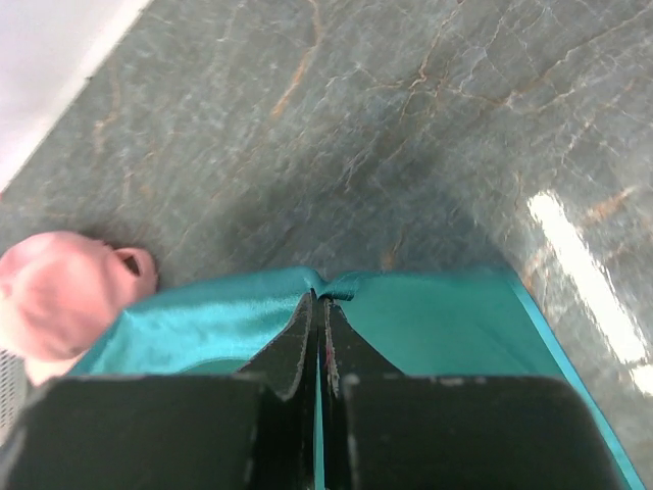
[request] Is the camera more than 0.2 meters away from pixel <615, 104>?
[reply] yes
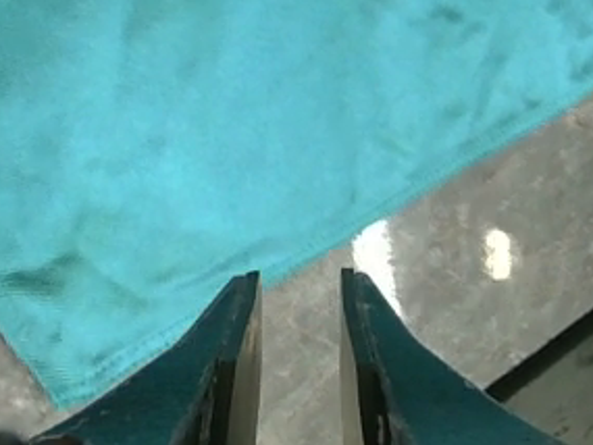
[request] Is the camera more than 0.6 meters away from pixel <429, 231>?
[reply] no
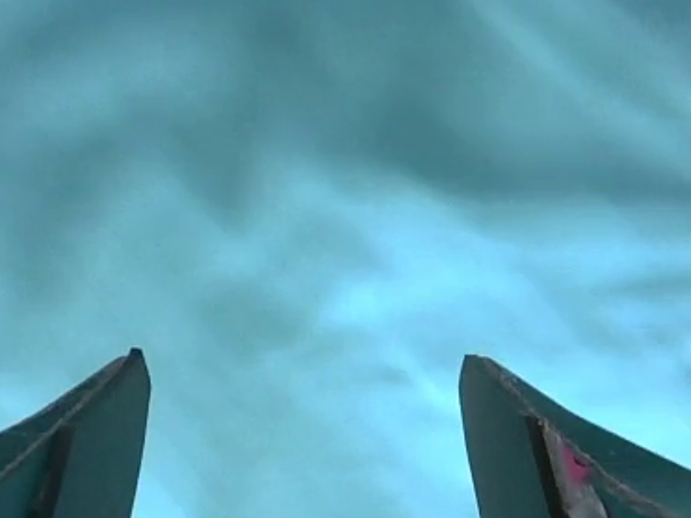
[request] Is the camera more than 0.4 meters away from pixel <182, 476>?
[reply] no
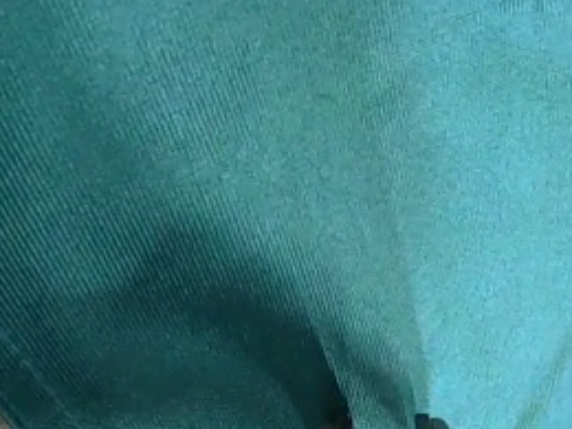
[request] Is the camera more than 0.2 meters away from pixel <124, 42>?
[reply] no
